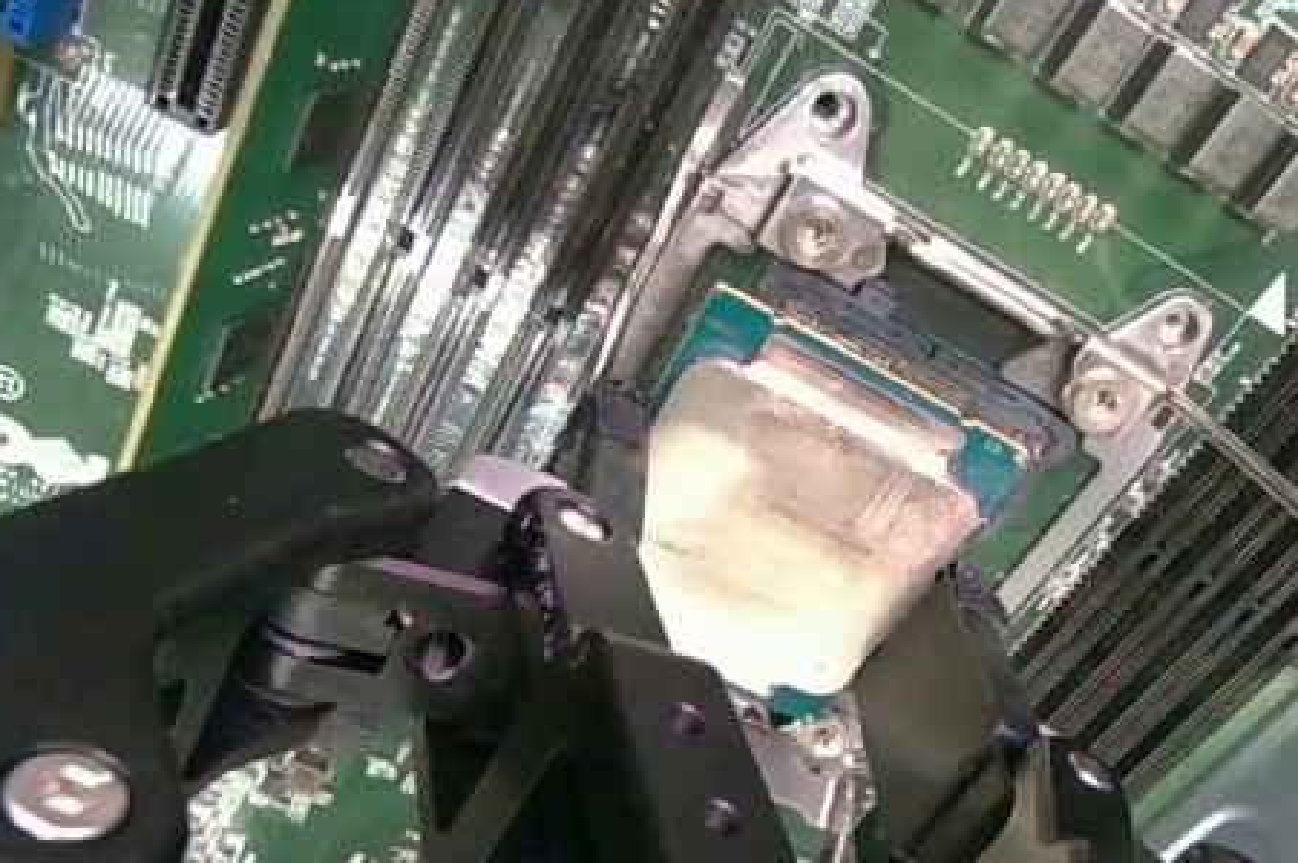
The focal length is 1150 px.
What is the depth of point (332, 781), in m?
0.204
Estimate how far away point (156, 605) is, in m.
0.075
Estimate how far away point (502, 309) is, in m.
0.152
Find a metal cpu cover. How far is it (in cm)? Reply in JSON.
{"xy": [810, 507], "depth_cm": 14.3}
